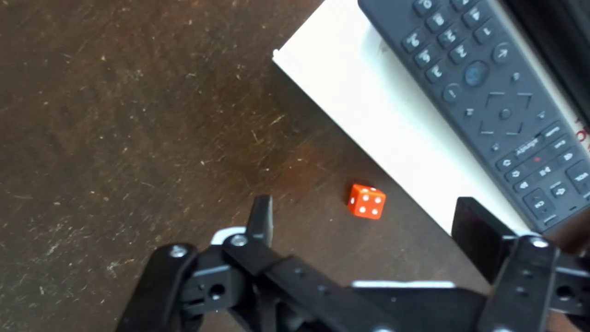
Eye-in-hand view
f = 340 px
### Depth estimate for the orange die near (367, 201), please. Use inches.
7.4 inches

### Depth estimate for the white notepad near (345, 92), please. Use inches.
7.3 inches

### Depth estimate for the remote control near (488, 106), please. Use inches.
6.6 inches

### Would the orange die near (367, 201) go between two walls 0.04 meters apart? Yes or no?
yes

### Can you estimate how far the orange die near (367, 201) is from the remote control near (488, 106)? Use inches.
3.1 inches

